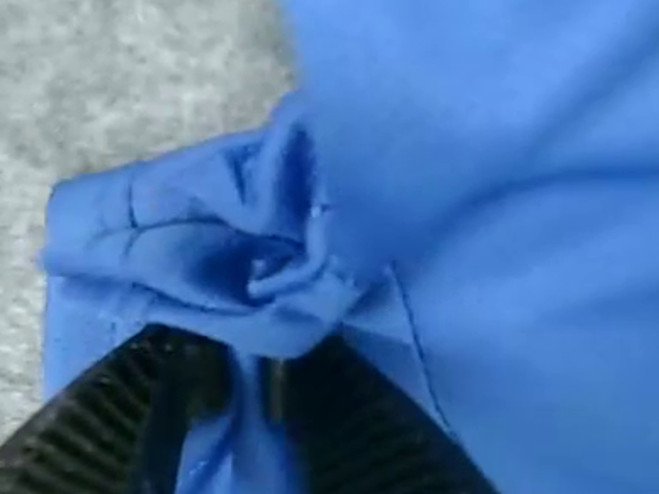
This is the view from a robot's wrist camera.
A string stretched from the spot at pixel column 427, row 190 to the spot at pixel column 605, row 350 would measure 3.6 centimetres.
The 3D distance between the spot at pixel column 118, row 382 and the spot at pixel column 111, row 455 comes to 1.4 centimetres.
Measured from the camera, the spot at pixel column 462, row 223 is 10.4 centimetres away.
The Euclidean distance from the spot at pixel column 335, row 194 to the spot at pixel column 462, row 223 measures 1.7 centimetres.
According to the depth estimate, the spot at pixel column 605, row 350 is 11.3 centimetres from the camera.
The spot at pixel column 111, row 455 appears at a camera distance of 9.4 centimetres.
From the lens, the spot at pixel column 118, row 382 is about 10.6 centimetres away.
